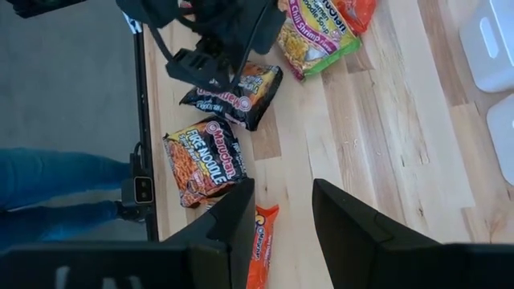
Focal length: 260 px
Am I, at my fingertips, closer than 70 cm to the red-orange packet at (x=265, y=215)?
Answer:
Yes.
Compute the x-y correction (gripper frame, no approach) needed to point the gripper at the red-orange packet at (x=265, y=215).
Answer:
0.3 cm to the left / 17.7 cm down.
